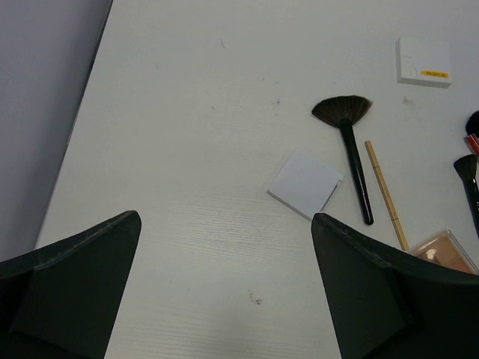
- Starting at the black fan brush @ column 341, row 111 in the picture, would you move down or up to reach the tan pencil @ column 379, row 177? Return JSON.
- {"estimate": "down"}
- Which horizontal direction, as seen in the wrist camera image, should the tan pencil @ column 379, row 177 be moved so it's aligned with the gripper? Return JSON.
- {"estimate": "left"}
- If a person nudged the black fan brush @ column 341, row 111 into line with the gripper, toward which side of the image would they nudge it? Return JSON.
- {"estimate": "left"}
